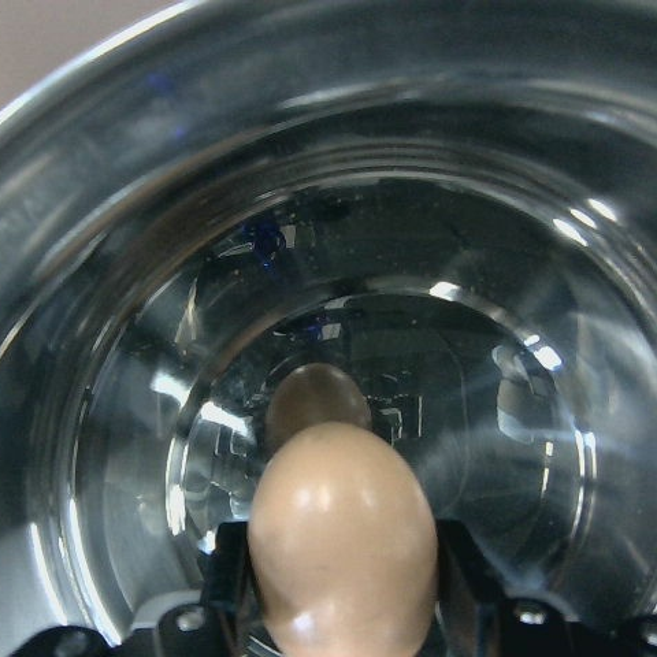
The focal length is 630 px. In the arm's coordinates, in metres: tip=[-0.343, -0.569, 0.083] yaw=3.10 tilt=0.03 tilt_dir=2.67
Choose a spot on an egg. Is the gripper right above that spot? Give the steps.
Egg: pixel (342, 537)
Going straight down, the gripper lands at: (338, 557)
Offset right in the picture ≈ -0.002 m
Offset up in the picture ≈ 0.017 m
Picture right, in the arm's axes = (cos(yaw), sin(yaw)) = (cos(3.10), sin(3.10)) = (-0.999, 0.042)
Picture up, in the arm's axes = (-sin(yaw), cos(yaw)) = (-0.042, -0.999)
Move = offset right × picture right + offset up × picture up = -0.002 × (-0.999, 0.042) + 0.017 × (-0.042, -0.999) = (0.001, -0.017) m
Goal = tip + move = (-0.343, -0.569) + (0.001, -0.017) = (-0.342, -0.586) m
Length of the move = √(0.001² + (-0.017)²) = 0.017 m
Lined up (within 0.02 m)? 0.017 < 0.02, so yes
